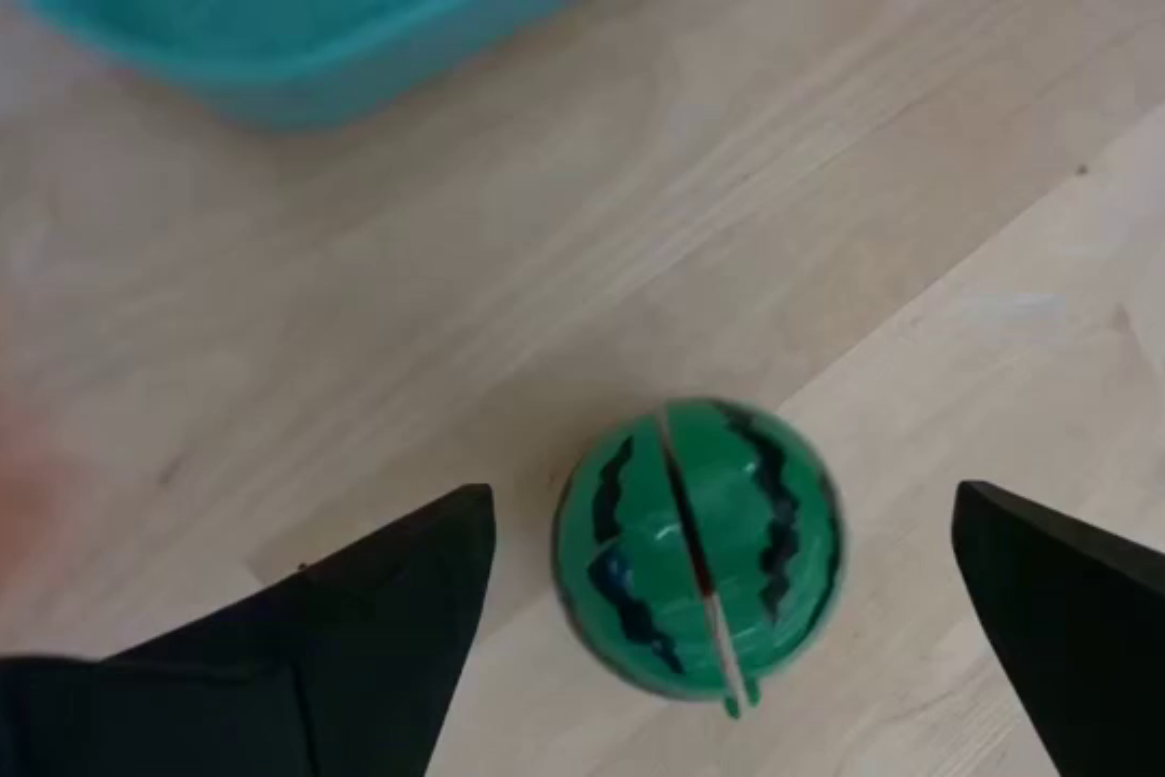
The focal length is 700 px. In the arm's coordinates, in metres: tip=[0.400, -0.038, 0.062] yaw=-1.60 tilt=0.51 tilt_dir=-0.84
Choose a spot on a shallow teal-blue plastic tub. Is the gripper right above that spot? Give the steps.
Shallow teal-blue plastic tub: at (294, 63)
Going straight down, the gripper lands at: (673, 492)
Error right in the image ≈ -0.061 m
Error up in the image ≈ 0.066 m
Image right, in the arm's axes = (cos(yaw), sin(yaw)) = (cos(-1.60), sin(-1.60)) = (-0.029, -1.000)
Image up, in the arm's axes = (-sin(yaw), cos(yaw)) = (1.000, -0.029)
Move = error right × image right + error up × image up = -0.061 × (-0.029, -1.000) + 0.066 × (1.000, -0.029) = (0.068, 0.059) m
New position = tip + move = (0.400, -0.038) + (0.068, 0.059) = (0.468, 0.021) m
Distance to move = √(0.068² + 0.059²) = 0.090 m
Lined up (within 0.02 m)? 0.090 ≥ 0.02, so no
